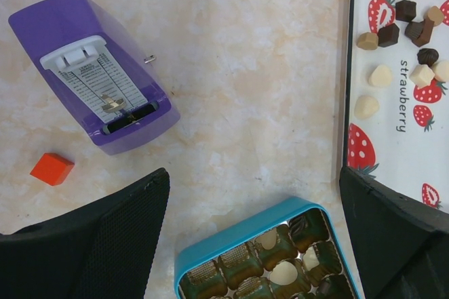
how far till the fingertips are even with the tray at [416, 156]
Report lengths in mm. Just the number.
175
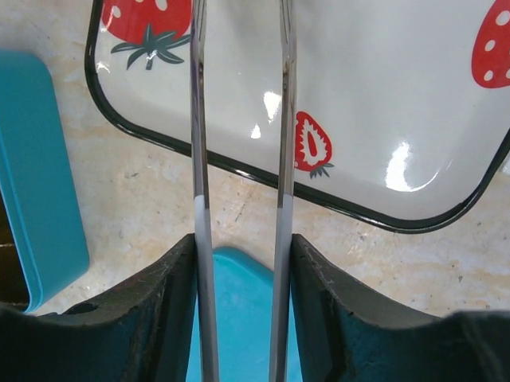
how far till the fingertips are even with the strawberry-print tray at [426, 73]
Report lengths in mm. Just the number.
107
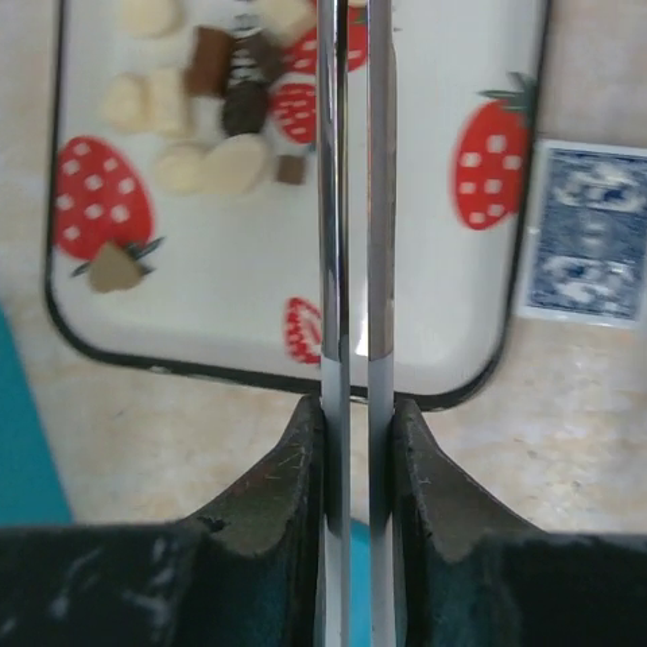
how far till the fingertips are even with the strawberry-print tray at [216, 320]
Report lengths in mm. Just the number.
141
